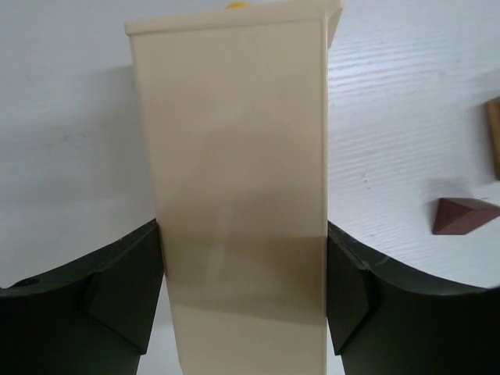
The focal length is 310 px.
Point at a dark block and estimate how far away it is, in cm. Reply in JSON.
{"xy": [458, 215], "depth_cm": 20.9}
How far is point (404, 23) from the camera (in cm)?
18.8
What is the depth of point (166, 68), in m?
0.115
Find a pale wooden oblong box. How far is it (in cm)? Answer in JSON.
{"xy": [231, 80], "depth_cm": 11.0}
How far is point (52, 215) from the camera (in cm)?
18.7
